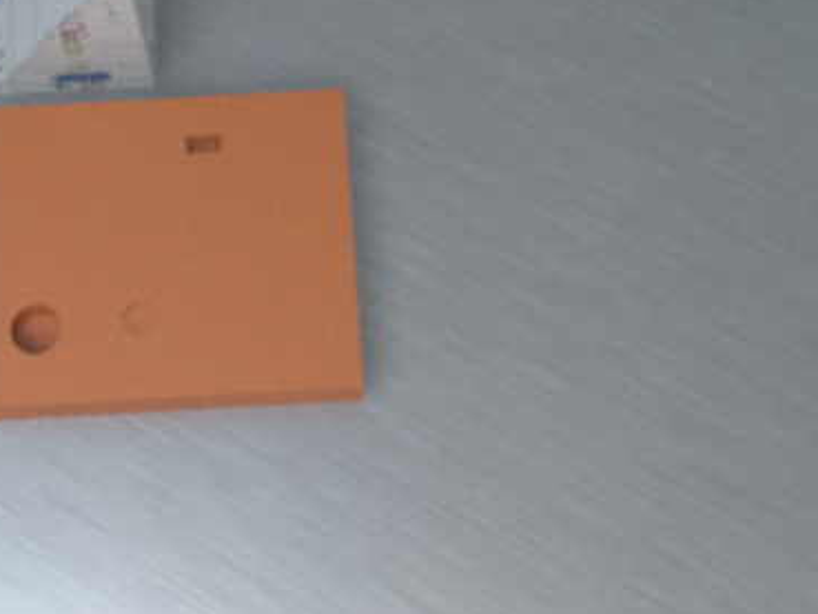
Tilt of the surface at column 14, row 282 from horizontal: 0°
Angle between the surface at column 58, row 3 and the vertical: 33°
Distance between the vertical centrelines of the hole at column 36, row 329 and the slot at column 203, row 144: 4.9in
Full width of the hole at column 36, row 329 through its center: 1.0in
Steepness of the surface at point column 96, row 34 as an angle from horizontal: 90°
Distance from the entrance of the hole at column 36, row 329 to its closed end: 0.7in
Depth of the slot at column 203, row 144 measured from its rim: 0.4in
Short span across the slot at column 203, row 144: 0.4in
